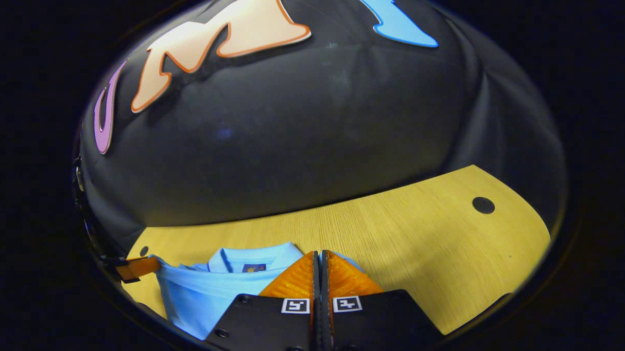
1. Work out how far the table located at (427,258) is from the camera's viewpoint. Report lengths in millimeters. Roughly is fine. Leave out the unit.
157
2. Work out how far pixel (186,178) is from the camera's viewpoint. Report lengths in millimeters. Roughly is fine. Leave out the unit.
246
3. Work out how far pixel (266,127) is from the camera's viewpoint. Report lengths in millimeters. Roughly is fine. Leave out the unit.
226
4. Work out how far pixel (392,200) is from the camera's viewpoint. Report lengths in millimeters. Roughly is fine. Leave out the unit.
288
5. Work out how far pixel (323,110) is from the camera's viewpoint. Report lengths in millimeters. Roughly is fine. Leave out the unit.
225
